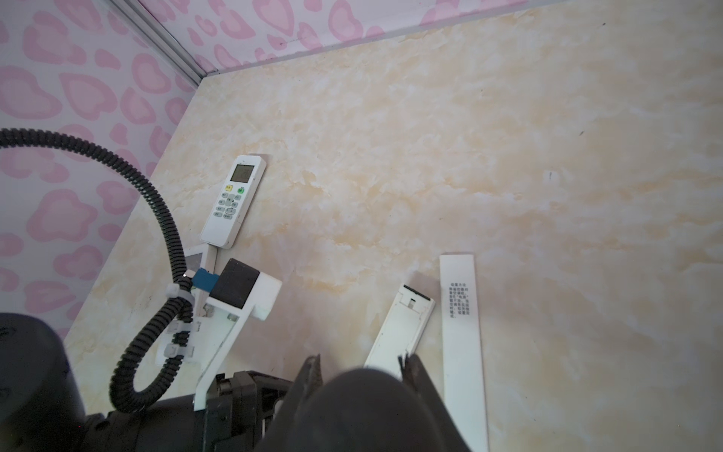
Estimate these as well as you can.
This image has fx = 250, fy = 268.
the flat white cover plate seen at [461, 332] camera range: 207 mm
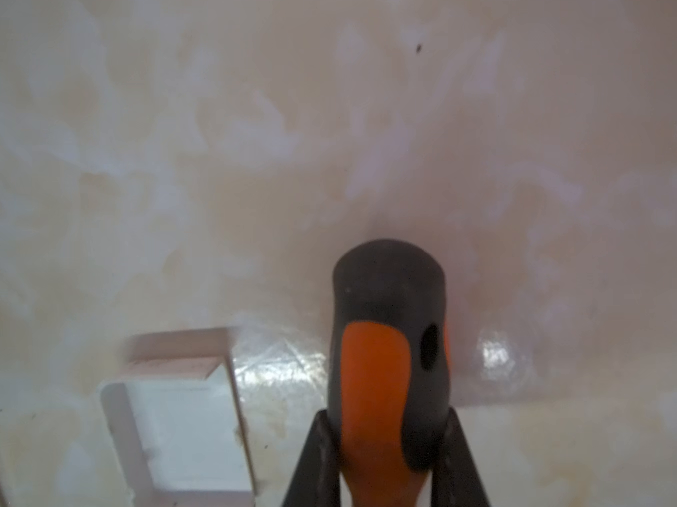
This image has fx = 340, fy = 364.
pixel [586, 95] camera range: 75 mm
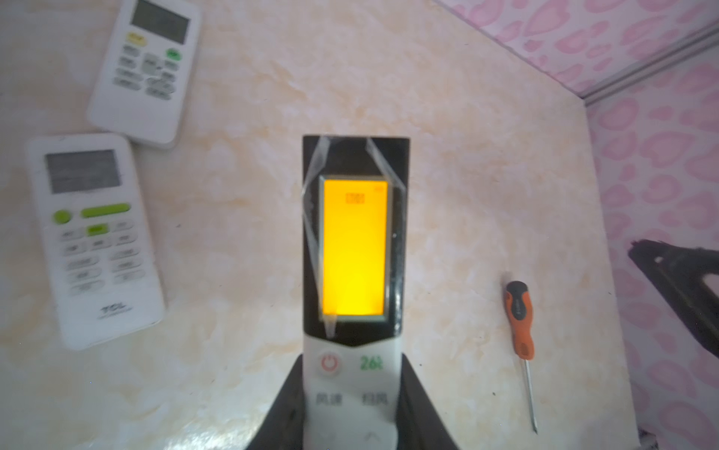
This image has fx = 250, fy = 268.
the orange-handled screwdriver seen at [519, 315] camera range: 352 mm
